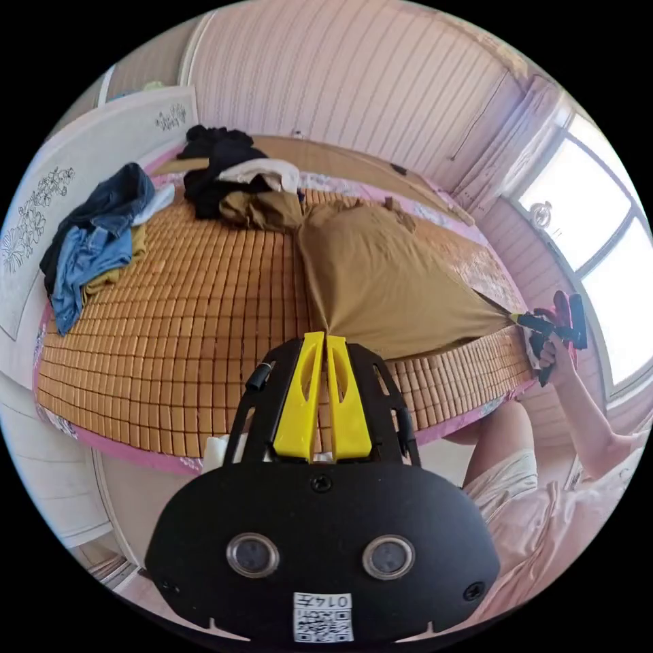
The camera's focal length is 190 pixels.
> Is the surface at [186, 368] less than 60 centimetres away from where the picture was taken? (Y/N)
Y
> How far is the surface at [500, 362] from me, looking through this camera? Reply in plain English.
The camera is separated from the surface at [500, 362] by 48.7 centimetres.
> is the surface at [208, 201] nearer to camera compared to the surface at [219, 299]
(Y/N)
N
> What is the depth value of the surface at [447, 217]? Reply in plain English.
The surface at [447, 217] appears at a camera distance of 93.7 centimetres.
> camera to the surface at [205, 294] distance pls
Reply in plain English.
The camera is separated from the surface at [205, 294] by 32.4 centimetres.
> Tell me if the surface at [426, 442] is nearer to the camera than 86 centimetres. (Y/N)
Y
